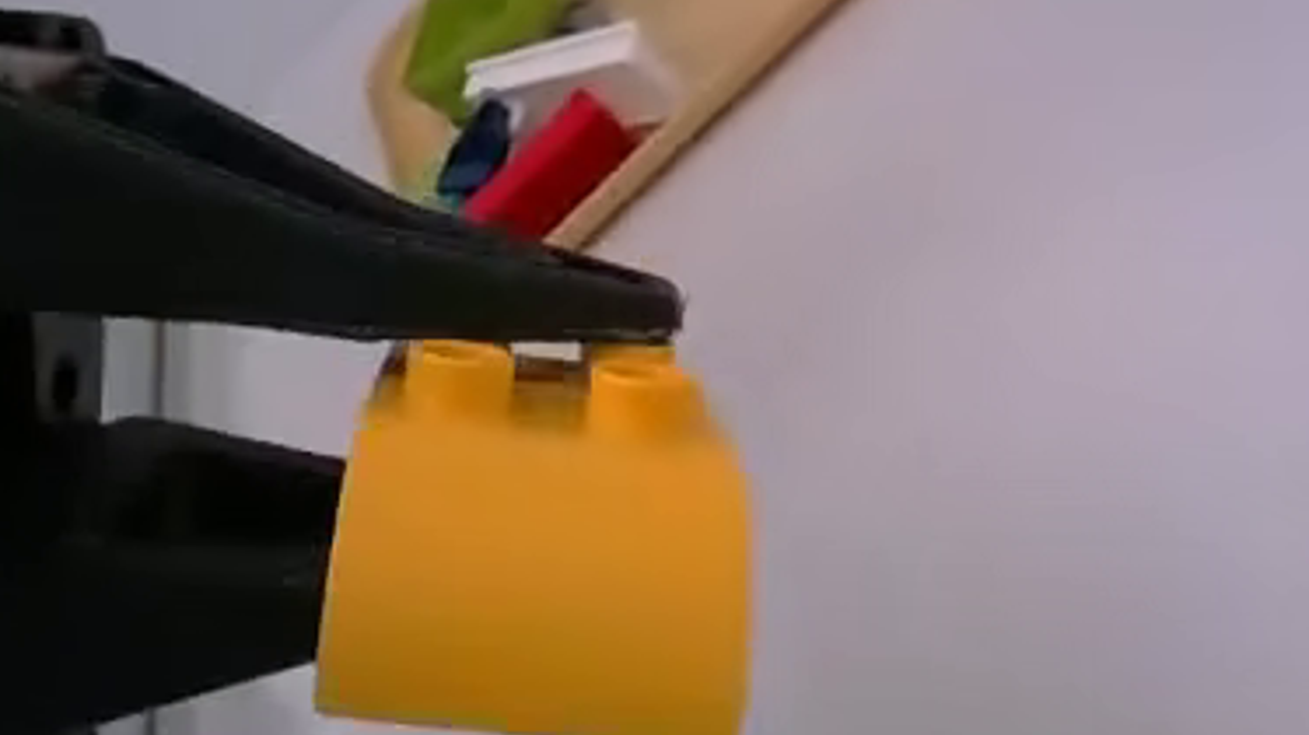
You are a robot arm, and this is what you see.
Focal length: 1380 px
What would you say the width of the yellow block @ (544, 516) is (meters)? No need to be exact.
Looks like 0.03 m.

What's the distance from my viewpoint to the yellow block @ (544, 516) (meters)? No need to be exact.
The depth is 0.11 m.

